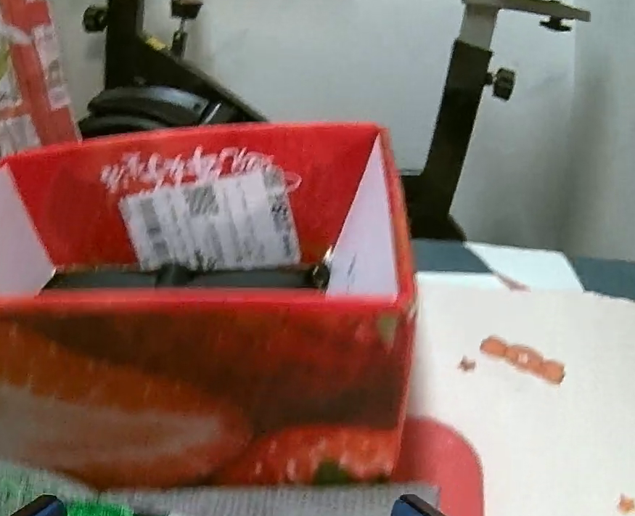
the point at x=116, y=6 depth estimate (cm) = 83
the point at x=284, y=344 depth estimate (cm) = 18
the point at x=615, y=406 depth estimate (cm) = 29
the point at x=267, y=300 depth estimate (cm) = 17
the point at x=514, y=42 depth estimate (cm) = 100
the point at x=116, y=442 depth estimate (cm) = 21
